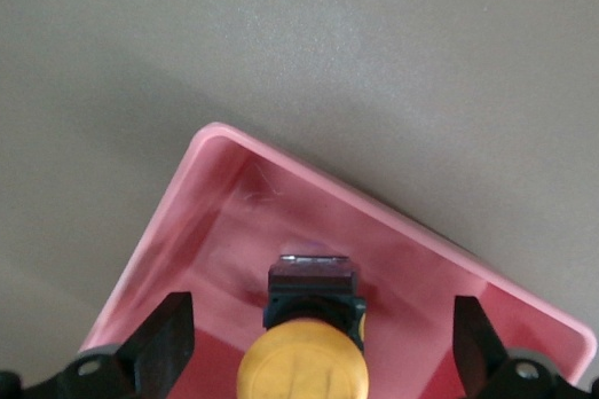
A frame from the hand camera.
> Which way, up or down in the image, would the pink tray near (243, 205) have to slide to end up at the yellow cap near (304, 372)? Return JSON.
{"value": "down"}
> Is the yellow cap near (304, 372) at a smaller or larger distance from the camera than the pink tray near (243, 205)? Say closer or farther. Return JSON.
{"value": "closer"}
> In this photo, is the pink tray near (243, 205) on the right or the left side of the gripper? Return JSON.
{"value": "left"}
